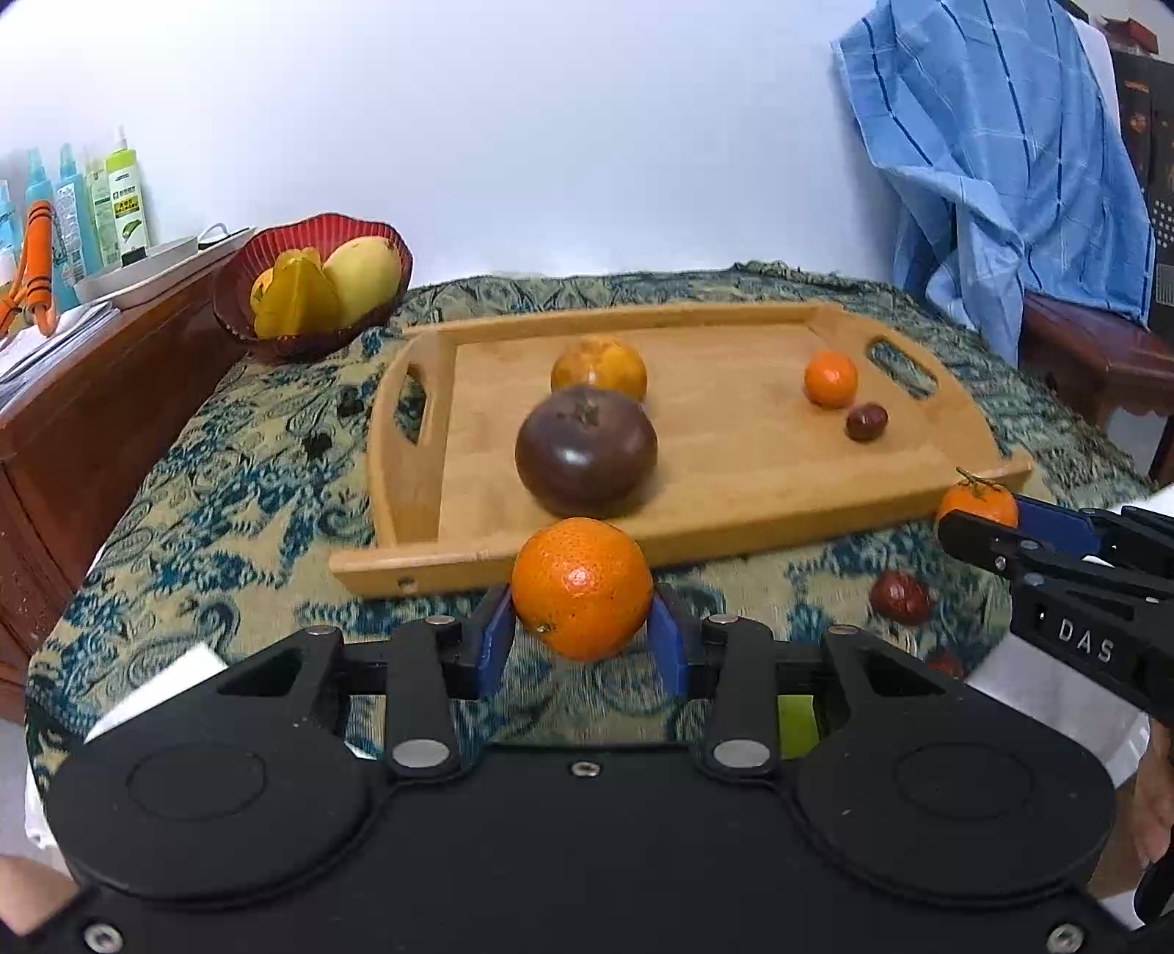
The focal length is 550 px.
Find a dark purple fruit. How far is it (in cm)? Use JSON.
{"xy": [585, 448], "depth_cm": 23.2}
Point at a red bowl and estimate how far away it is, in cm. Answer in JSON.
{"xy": [328, 230], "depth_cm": 55.7}
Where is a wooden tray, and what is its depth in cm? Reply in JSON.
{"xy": [756, 468], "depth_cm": 28.2}
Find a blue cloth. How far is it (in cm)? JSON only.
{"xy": [976, 100], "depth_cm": 48.2}
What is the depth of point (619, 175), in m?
0.674
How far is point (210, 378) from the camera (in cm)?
48.0
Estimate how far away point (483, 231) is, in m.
0.693
